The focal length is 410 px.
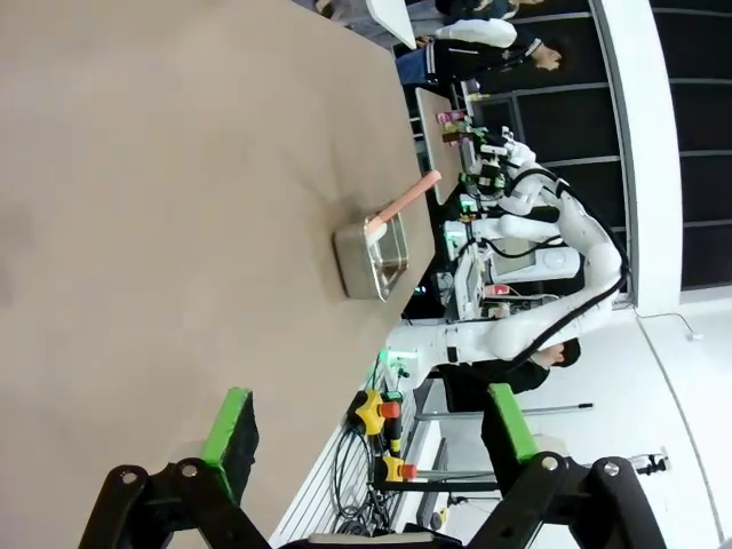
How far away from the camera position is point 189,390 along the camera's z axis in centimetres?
31.0

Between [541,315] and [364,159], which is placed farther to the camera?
[541,315]

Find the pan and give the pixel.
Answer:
(372, 255)

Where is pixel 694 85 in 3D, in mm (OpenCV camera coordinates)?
(3456, -2051, 3001)

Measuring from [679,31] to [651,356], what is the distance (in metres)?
3.379

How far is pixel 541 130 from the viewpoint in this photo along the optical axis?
4158 millimetres

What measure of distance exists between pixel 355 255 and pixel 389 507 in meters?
0.780

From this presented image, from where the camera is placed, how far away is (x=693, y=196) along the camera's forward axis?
346.8 centimetres

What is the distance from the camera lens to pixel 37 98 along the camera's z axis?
0.192 meters

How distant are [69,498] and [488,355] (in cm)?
101.8

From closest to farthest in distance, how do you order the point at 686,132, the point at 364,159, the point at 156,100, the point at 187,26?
the point at 156,100 → the point at 187,26 → the point at 364,159 → the point at 686,132

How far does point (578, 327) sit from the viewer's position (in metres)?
0.956

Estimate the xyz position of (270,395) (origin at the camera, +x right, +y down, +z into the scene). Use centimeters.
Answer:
(-9.8, 11.8, 41.3)

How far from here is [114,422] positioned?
23.9 cm

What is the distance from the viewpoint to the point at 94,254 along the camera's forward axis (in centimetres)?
24.1

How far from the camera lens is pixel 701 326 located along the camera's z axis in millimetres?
3331

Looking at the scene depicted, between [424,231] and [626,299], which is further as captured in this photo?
[626,299]

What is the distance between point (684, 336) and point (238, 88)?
4513 mm
